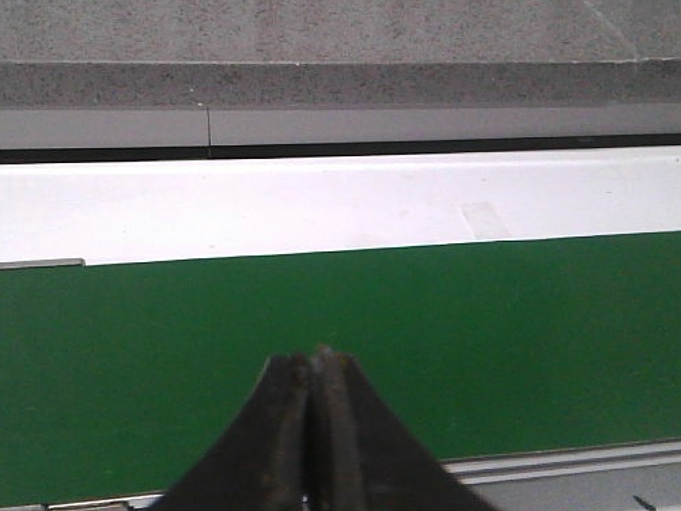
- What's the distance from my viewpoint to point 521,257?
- 17.0 in
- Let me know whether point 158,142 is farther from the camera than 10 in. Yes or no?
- yes
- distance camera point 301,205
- 22.0 in
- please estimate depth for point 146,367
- 13.5 in
